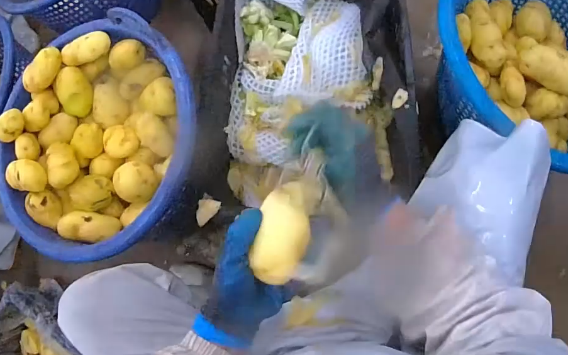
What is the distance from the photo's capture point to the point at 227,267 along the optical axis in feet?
1.265

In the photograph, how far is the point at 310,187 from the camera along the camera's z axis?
40.6cm

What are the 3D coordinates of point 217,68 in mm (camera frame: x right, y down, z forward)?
(-123, -202, 694)

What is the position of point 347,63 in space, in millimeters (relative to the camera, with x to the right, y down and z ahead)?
(115, -197, 658)

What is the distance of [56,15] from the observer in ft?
2.515

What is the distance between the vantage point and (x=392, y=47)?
0.598m

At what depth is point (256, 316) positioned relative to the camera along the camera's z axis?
398 mm

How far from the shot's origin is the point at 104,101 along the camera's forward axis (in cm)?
67.1

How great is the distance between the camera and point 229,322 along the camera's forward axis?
0.386 metres

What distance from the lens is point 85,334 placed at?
0.447 metres

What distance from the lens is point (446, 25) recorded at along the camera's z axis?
530 mm

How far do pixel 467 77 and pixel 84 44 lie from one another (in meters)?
0.663

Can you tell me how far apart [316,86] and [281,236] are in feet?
1.251

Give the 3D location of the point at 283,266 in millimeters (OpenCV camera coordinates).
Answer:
(1, 90, 383)

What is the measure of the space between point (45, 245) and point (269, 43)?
556 mm

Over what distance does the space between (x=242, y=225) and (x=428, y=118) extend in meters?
0.610
